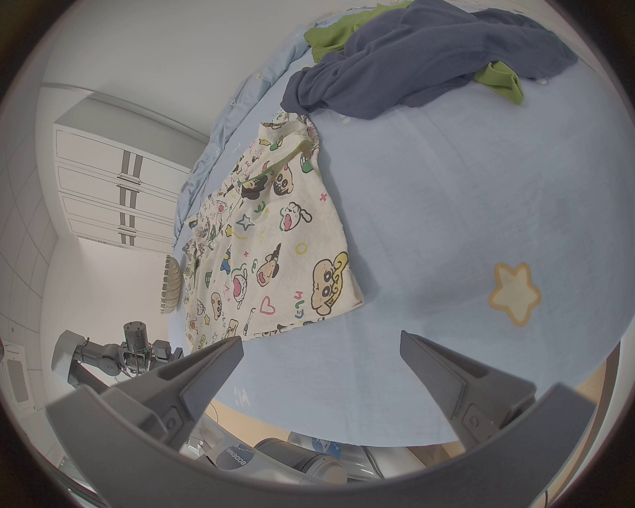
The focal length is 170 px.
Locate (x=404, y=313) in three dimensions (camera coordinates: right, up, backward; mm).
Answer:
(57, -39, -102)

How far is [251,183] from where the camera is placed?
0.225 m

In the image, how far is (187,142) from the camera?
1.193 metres

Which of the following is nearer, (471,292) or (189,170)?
(471,292)

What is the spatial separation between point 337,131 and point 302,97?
0.073m

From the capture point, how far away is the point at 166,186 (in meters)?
1.175

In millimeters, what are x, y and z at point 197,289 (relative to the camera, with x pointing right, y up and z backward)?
(-309, -90, -382)

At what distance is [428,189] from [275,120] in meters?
0.352

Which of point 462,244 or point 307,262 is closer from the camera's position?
point 462,244

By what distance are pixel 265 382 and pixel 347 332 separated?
13.7 centimetres

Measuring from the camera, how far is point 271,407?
0.159m

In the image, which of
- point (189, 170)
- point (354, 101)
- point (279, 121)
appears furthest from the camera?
point (189, 170)

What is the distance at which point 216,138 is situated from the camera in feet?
2.066

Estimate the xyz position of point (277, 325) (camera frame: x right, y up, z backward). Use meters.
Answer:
(-0.042, -0.075, -0.170)

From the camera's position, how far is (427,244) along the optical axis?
10.1 cm

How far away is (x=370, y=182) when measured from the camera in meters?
0.140

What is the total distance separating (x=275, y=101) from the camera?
37.1 cm

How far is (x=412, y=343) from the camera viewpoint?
7.4 centimetres

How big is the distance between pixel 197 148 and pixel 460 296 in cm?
198.7

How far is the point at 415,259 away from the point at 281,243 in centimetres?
13.3

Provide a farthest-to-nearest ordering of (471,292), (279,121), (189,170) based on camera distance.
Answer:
(189,170) → (279,121) → (471,292)

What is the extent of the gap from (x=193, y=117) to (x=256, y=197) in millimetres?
1836

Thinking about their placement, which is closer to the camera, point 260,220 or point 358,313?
point 358,313
